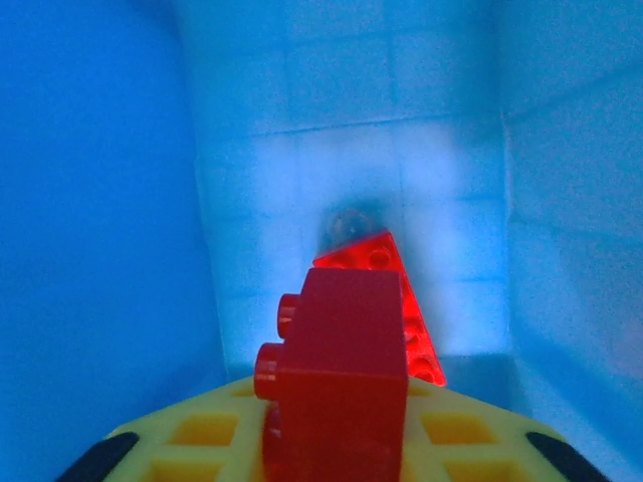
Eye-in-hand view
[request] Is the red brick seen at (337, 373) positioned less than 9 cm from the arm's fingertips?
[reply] yes
